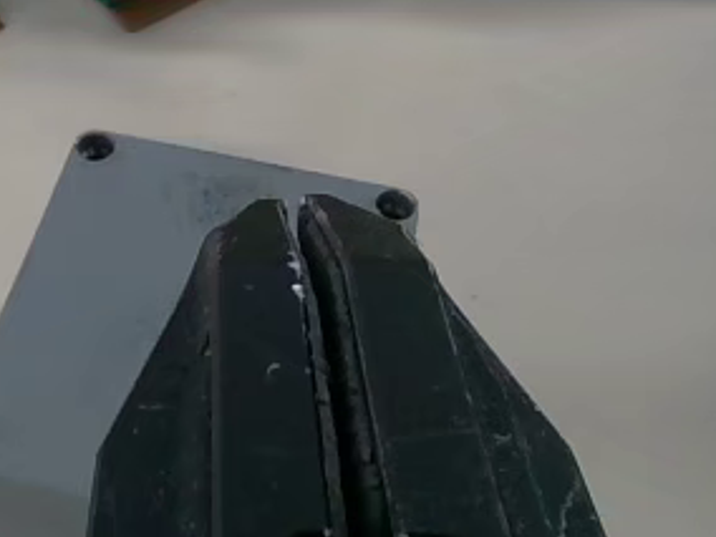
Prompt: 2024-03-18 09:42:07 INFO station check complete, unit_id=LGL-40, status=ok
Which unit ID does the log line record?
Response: The log line records the unit ID LGL-40.

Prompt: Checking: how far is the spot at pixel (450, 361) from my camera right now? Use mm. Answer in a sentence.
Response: The depth is 70 millimeters.

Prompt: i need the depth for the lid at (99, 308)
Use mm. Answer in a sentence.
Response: Its depth is about 173 millimeters.

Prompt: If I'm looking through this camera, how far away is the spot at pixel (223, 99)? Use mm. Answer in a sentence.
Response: The spot at pixel (223, 99) sits about 277 millimeters away.

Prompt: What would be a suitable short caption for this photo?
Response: Black gripper over a grey panel

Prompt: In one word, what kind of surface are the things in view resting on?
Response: Tabletop

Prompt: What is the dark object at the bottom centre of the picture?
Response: A closed black robot gripper

